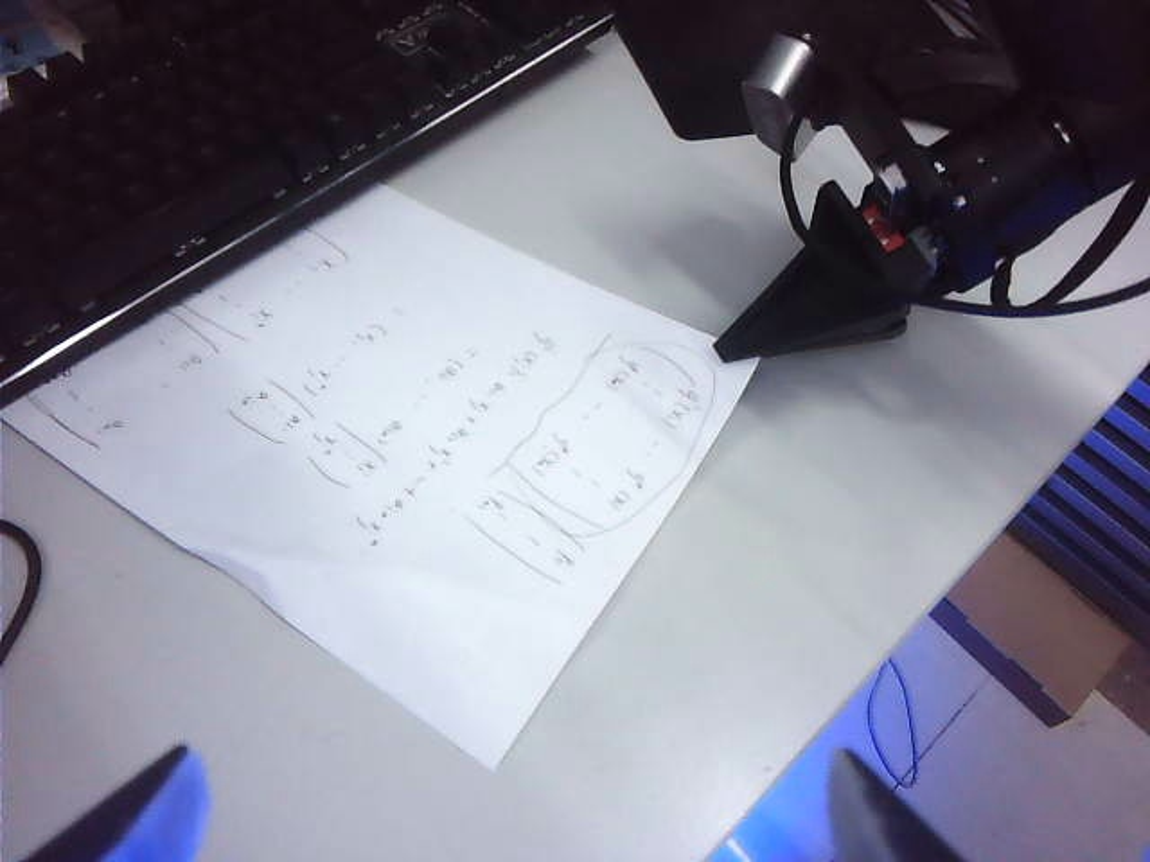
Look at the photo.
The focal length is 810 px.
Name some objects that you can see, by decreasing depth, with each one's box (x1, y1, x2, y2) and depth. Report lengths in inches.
brown cardboard box: [949, 533, 1130, 718]; 48.9 in
black keyboard: [0, 0, 609, 406]; 15.0 in
white sheet of paper: [5, 189, 755, 769]; 13.8 in

